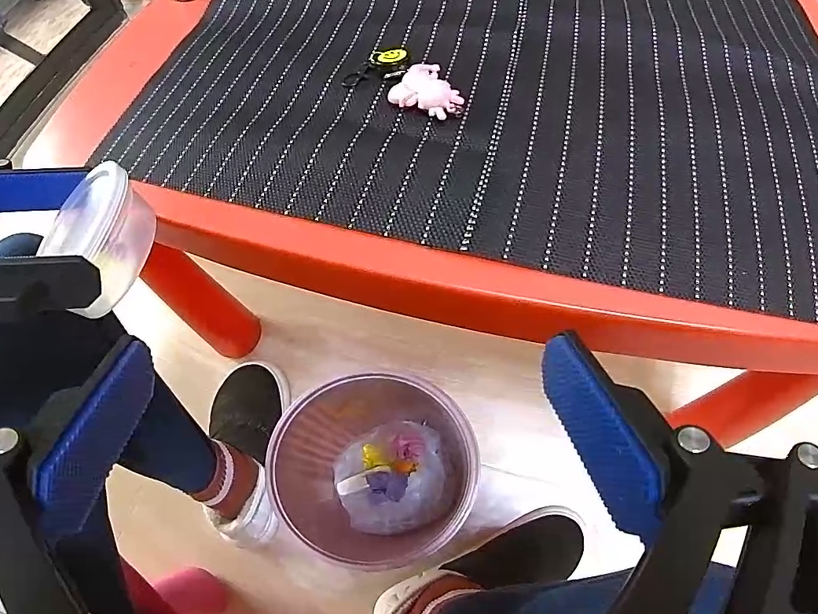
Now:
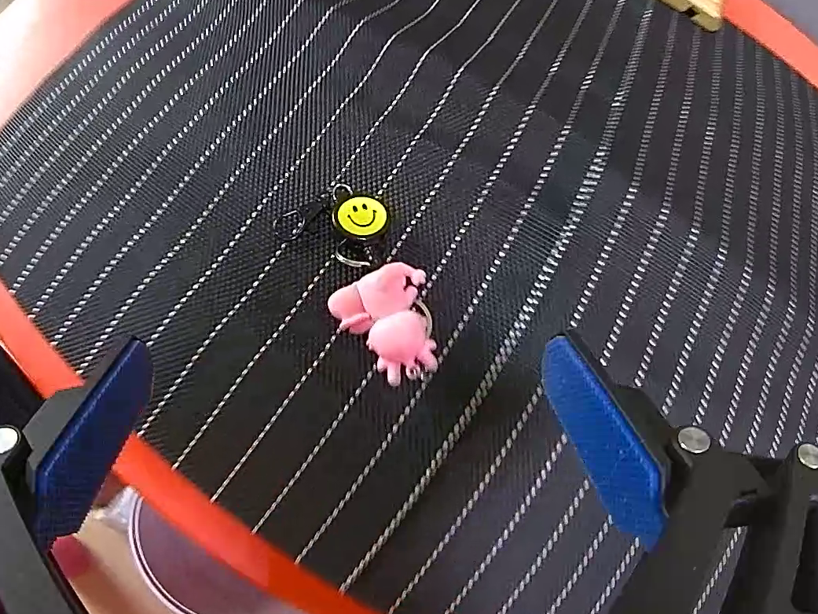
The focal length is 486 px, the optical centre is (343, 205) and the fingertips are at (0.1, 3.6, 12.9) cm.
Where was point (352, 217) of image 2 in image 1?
[387, 56]
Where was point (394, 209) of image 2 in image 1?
[411, 50]
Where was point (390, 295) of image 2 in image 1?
[422, 76]
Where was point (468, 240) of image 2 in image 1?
[461, 54]
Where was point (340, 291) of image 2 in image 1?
[392, 89]
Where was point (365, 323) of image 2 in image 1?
[413, 96]
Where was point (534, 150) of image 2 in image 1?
[482, 8]
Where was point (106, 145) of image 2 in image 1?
[210, 95]
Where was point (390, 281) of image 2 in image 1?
[420, 70]
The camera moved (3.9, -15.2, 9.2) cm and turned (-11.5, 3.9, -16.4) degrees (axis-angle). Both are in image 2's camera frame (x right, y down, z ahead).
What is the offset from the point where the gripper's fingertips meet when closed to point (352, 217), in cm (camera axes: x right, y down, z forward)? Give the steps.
In image 1: (387, 56)
Lens distortion: small
With the camera's turn undone = (387, 56) rotated by (11.5, -3.9, 16.4) degrees = (414, -41)
Disparity in y = -41 - 217 = -258 px
Pixels from centre = -41 - 205 = -246 px
Depth = (focal length × move down - pixels from centre × move ahead) / disparity = (486 × (-15.2) - (-246) × 9.2) / (-258) = (-7387.2 - (-2263.2)) / (-258) = -5124 / (-258) = 19.9 cm
Right of the camera = (x - centre x) × depth / focal length = (352 - 343) × 19.9 / 486 = 0.4 cm
Down from the camera = (y - centre y) × depth / focal length = (217 - 205) × 19.9 / 486 = 0.5 cm
From the fingertips = (right, down, depth) - fingertips = (0.4, 0.5, 19.9) - (0.1, 3.6, 12.9) = (0.3, -3.1, 7.0) cm
Between the fingers? no
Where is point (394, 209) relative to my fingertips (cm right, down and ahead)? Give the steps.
In image 1: (411, 50)
Lens distortion: small
With the camera's turn undone = (411, 50) rotated by (11.5, -3.9, 16.4) degrees = (441, -39)
Disparity in y = -39 - 209 = -248 px
Pixels from centre = -39 - 205 = -244 px
Depth = (focal length × move down - pixels from centre × move ahead) / disparity = (486 × (-15.2) - (-244) × 9.2) / (-248) = (-7387.2 - (-2244.8)) / (-248) = -5142.4 / (-248) = 20.7 cm
Right of the camera = (x - centre x) × depth / focal length = (394 - 343) × 20.7 / 486 = 2.2 cm
Down from the camera = (y - centre y) × depth / focal length = (209 - 205) × 20.7 / 486 = 0.2 cm
From the fingertips = (right, down, depth) - fingertips = (2.2, 0.2, 20.7) - (0.1, 3.6, 12.9) = (2.1, -3.4, 7.8) cm
Between the fingers? no
